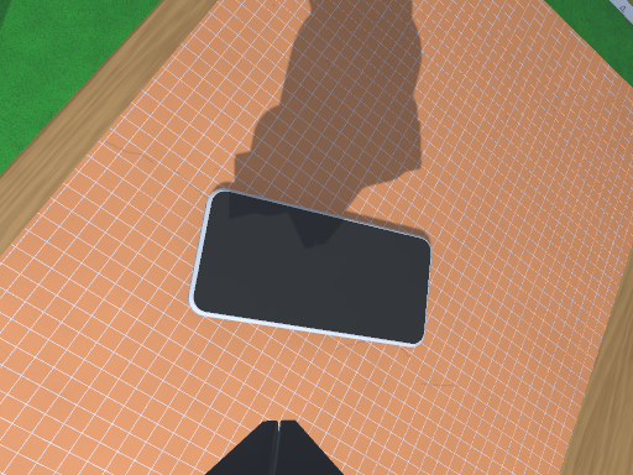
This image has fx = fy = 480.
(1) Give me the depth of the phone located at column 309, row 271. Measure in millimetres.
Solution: 264 millimetres
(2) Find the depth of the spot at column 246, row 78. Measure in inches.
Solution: 10.9 inches
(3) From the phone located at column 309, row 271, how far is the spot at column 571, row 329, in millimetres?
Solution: 206 millimetres
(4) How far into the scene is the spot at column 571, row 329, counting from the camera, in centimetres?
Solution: 34.0 centimetres
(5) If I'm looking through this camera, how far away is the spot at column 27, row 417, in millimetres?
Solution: 212 millimetres
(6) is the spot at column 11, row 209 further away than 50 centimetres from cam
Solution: No
